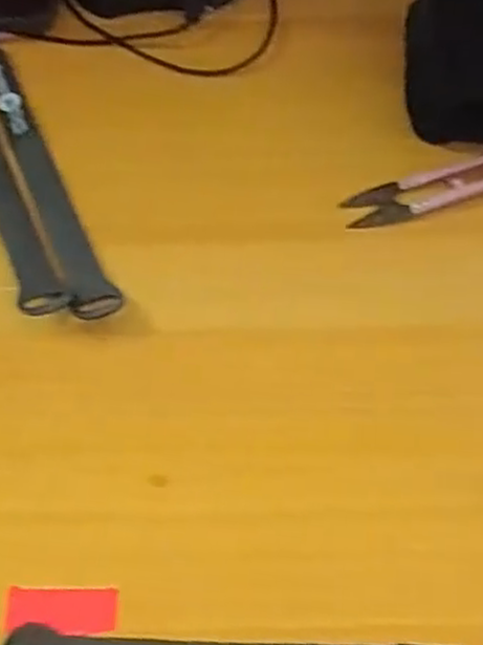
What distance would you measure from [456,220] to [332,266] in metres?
0.070

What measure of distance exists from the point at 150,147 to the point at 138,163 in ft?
0.041

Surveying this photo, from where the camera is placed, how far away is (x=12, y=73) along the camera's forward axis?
44.5cm

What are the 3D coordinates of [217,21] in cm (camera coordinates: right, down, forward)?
(-1.5, -18.4, 46.0)

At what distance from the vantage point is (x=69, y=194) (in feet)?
1.359

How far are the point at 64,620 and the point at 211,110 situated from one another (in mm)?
283

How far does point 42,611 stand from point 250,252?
203 mm

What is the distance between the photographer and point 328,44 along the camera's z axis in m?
0.454

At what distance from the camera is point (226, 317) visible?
394mm

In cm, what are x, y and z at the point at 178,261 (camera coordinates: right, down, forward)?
(-3.4, -3.3, 40.4)

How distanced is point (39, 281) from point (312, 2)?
243mm

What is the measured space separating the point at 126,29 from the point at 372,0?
151 millimetres

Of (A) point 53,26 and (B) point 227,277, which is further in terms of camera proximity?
(A) point 53,26

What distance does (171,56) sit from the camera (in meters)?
0.453

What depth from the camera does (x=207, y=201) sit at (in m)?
0.421

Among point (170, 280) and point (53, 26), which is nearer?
point (170, 280)

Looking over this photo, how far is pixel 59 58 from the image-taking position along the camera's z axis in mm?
451

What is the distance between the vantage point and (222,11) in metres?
0.461

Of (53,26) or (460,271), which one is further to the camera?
(53,26)

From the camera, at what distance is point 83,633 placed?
333 mm

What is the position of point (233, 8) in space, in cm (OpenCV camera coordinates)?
(-0.5, -19.3, 46.2)
